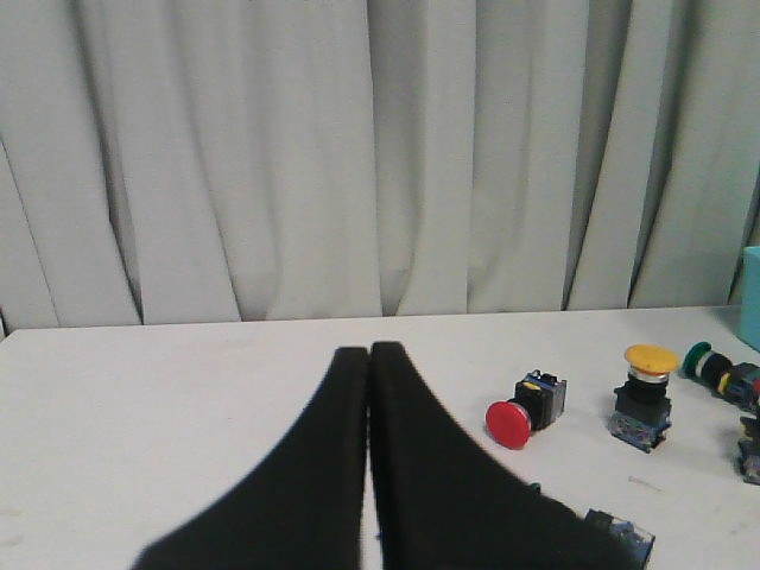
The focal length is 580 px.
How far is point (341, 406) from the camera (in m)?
0.094
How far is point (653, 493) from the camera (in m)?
0.428
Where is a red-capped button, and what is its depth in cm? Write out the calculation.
Location: (507, 422)
Edges: (508, 403), (508, 447)
Size in pixels = 447 − 403 = 44 px
Physical size ≈ 3.7 cm
Distance = focal length × physical size / size in pixels = 580 × 3.7 / 44 = 48.8 cm
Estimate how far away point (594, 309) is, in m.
0.727
